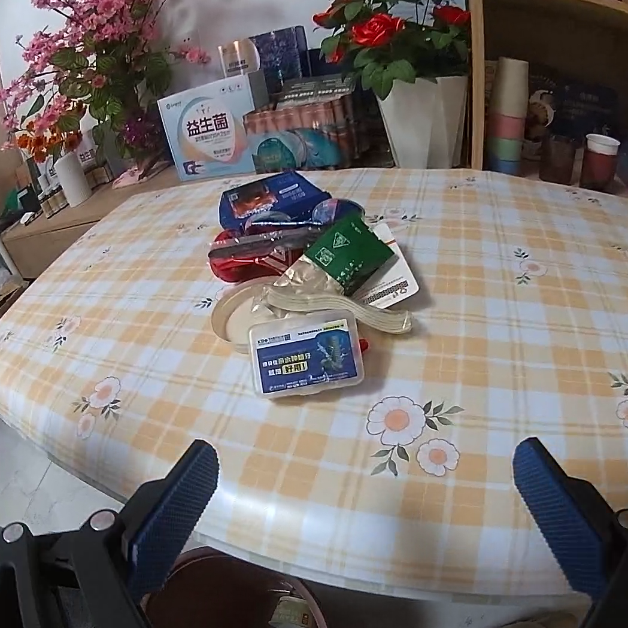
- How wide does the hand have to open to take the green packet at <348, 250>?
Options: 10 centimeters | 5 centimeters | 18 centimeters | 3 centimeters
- 5 centimeters
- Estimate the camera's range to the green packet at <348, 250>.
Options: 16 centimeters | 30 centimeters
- 30 centimeters
